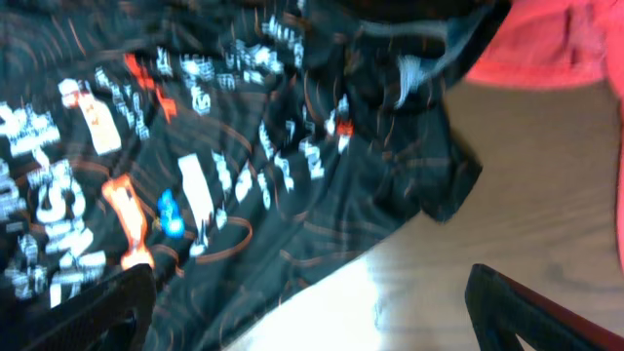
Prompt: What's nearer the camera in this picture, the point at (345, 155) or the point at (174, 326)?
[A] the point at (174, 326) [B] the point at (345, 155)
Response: [B] the point at (345, 155)

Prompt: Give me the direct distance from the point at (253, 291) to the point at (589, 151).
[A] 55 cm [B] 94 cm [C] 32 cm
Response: [C] 32 cm

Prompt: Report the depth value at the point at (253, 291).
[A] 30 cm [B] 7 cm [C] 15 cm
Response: [A] 30 cm

